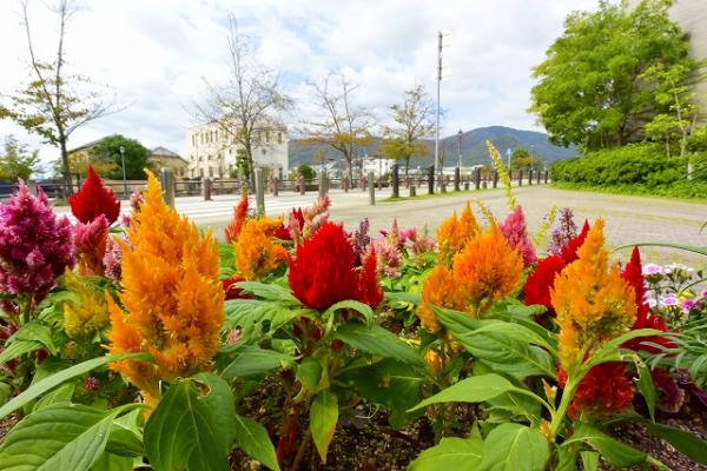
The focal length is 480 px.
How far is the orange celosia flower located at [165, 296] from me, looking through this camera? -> 35.3 cm
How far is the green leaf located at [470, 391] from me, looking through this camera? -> 35.9 cm
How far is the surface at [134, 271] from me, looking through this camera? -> 35.1 cm
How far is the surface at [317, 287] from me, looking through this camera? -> 37.0 cm
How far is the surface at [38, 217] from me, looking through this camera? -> 39.4 cm
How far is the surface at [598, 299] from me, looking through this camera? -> 35.7 cm
